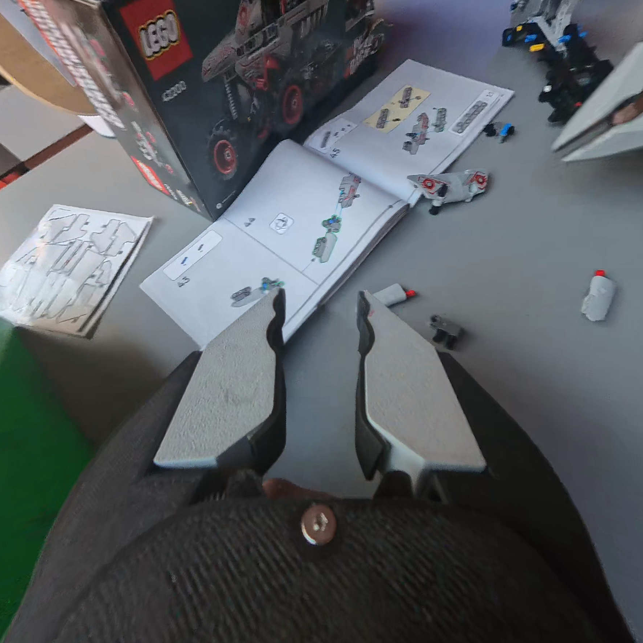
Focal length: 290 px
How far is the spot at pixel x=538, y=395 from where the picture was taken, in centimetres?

Somewhere near 18.4 centimetres.

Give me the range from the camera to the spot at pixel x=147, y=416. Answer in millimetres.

Approximately 73 millimetres.

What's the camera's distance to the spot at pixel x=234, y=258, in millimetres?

238 millimetres from the camera.

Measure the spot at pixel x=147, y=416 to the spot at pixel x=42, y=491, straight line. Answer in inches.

The distance is about 4.2 inches.

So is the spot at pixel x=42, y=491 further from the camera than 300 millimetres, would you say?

No

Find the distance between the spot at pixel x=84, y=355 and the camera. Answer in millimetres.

Close to 216 millimetres.

